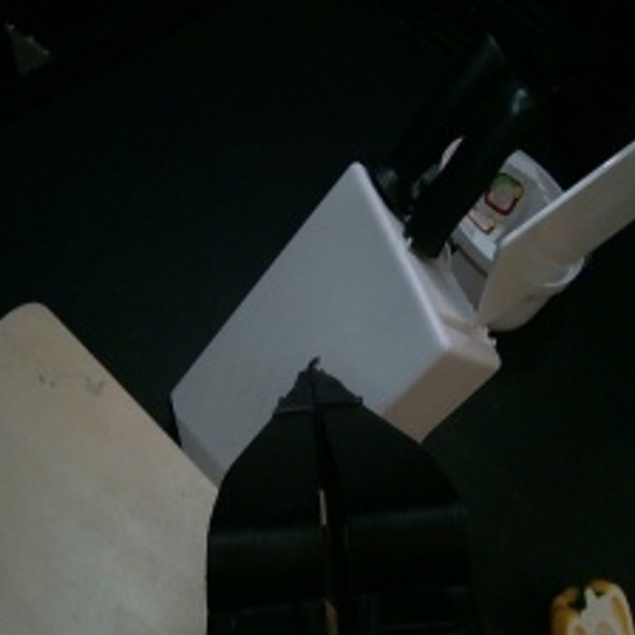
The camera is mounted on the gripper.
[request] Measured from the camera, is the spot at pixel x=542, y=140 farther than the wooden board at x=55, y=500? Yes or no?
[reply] yes
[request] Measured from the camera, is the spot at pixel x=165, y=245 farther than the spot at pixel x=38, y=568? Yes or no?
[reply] yes
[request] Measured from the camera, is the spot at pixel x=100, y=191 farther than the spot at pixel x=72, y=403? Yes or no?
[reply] yes
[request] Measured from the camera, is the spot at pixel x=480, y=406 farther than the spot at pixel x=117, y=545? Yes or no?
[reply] yes
